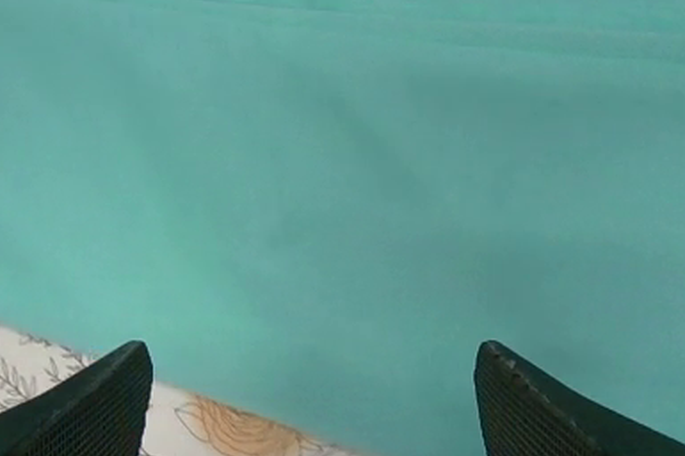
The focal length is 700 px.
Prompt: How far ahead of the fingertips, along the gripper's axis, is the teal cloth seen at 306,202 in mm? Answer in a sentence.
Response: The forward offset of the teal cloth seen at 306,202 from the gripper's fingertips along the tool axis is 77 mm.

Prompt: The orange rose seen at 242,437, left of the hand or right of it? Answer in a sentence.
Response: Measured against the claw, the orange rose seen at 242,437 lies left.

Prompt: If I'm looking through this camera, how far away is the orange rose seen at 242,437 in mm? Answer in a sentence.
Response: In camera coordinates, the orange rose seen at 242,437 has a depth of 230 mm.

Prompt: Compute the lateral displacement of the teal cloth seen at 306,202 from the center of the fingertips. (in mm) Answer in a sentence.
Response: The left-right offset of the teal cloth seen at 306,202 with respect to the end effector is 2 mm to the left.

